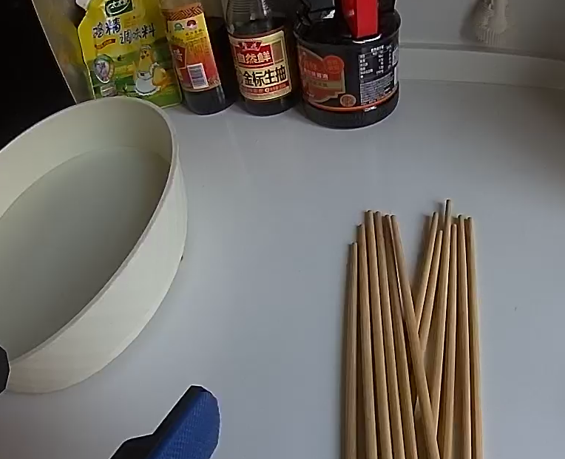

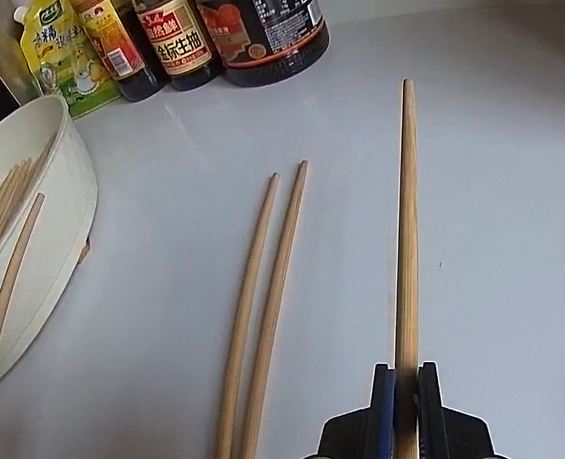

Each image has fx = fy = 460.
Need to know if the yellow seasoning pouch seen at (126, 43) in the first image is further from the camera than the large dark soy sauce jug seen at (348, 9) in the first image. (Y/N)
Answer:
Y
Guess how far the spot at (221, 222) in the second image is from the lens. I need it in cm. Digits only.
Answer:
30.2
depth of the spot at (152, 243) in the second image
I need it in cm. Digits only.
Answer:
31.6
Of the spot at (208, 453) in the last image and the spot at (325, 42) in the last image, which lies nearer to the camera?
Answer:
spot at (208, 453) in the last image
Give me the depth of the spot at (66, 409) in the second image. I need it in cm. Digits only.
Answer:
25.9
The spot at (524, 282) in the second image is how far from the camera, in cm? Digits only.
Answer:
19.9
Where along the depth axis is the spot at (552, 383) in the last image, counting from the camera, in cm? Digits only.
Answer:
16.5
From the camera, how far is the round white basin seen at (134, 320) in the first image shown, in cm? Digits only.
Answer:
31.2
